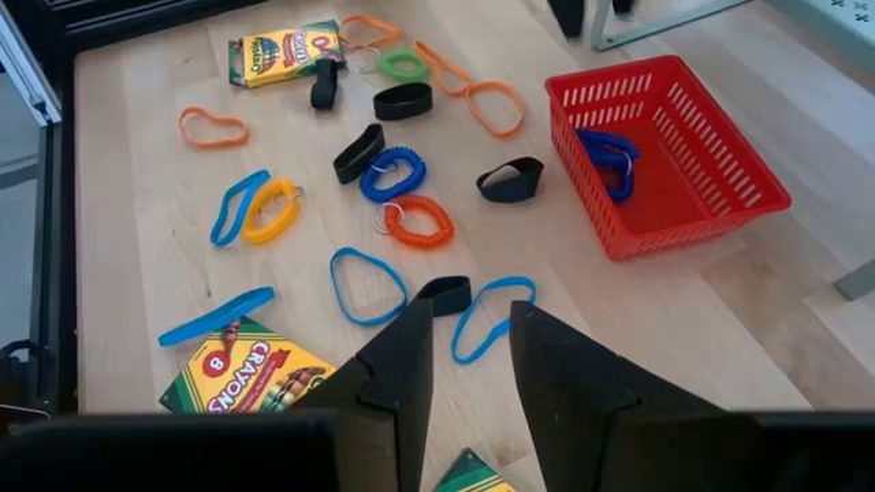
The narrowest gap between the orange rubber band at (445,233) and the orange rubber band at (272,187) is 7 cm.
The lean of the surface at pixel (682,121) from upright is 9 deg.
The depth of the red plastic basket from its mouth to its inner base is 5 cm.
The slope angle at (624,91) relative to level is 80 deg.
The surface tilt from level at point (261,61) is 1 deg.
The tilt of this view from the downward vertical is 30 deg.
